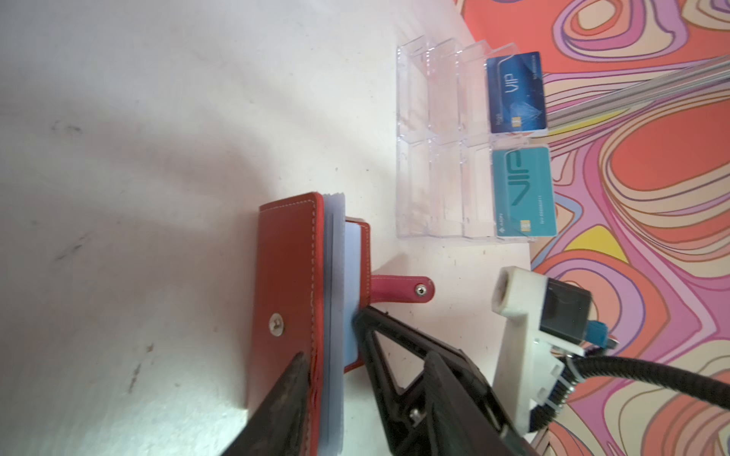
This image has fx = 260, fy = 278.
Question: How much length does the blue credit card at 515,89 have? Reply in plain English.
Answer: The object referred to as the blue credit card at 515,89 is roughly 8.3 cm long.

